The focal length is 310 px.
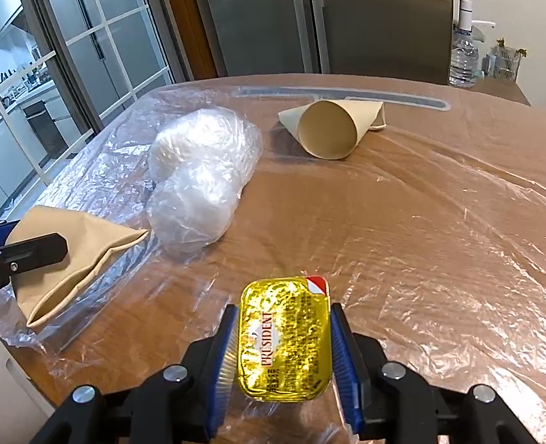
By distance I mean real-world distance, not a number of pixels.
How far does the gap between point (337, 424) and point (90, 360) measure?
0.16 meters

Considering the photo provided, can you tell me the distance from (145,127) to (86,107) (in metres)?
0.65

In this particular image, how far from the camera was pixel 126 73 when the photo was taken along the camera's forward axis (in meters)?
0.97

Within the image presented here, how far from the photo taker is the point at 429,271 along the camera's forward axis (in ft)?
0.54

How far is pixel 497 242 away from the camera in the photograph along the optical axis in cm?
16.7

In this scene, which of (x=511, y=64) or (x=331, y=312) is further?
(x=511, y=64)

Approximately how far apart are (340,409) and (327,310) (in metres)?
0.06

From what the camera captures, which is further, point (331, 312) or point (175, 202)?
point (175, 202)

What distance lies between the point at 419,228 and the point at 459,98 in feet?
0.75

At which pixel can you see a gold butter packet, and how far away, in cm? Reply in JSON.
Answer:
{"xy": [285, 340], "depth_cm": 10.7}

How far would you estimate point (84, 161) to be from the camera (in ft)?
1.19

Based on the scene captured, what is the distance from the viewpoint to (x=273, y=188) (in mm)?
241

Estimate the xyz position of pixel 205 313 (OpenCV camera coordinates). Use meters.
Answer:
(-0.041, 0.055, 0.177)

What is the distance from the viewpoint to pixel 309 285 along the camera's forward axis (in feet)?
0.39

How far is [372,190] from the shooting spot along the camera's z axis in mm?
220

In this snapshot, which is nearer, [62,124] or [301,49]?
[301,49]

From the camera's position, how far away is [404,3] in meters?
0.72

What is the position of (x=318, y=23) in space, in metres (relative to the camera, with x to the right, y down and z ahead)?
(0.145, -0.674, 0.874)
